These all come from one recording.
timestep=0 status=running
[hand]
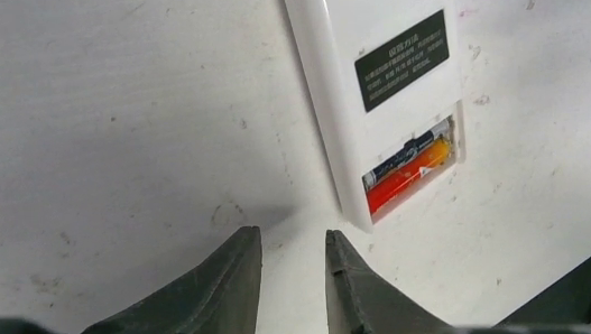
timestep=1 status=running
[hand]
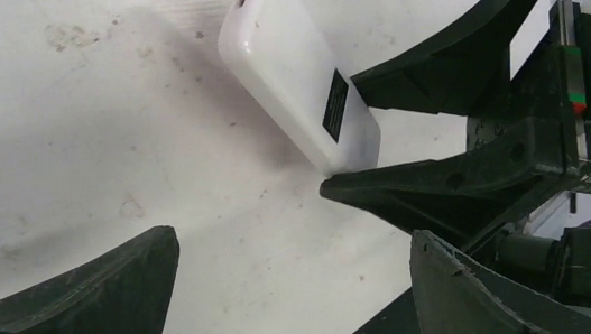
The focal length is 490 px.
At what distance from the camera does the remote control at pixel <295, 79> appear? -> 217 millimeters.
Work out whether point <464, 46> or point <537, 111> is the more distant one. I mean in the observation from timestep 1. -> Point <464, 46>.
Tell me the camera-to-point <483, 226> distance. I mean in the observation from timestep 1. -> 219 millimeters.
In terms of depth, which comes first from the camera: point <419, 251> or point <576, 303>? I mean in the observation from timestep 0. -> Point <419, 251>.
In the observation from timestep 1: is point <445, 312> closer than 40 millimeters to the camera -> No.
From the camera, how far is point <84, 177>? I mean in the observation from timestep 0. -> 122 millimeters.
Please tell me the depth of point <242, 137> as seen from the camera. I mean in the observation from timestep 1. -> 277 millimeters.
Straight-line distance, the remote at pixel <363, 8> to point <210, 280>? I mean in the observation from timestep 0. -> 81 millimeters.
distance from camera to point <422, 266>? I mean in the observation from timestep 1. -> 132 millimeters.
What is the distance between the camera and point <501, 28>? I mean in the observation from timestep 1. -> 224 millimeters.
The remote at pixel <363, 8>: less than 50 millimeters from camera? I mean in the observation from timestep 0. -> No.
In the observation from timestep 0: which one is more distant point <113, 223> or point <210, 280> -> Point <113, 223>.
